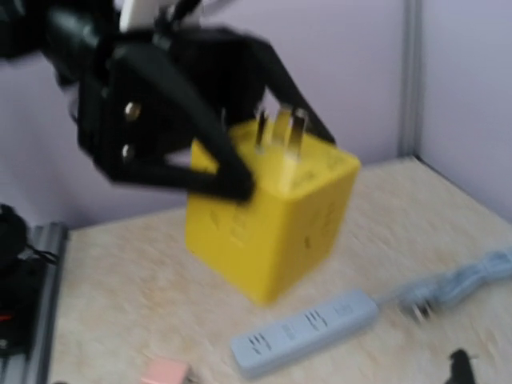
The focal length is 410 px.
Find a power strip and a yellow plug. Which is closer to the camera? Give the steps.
Power strip: pixel (262, 351), depth: about 41.2 cm
Yellow plug: pixel (266, 242), depth: about 16.4 cm
Comparison: 16.4 < 41.2
Closer to the camera: yellow plug
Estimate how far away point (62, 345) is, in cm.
46.6
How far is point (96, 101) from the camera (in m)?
0.178
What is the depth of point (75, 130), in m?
0.666
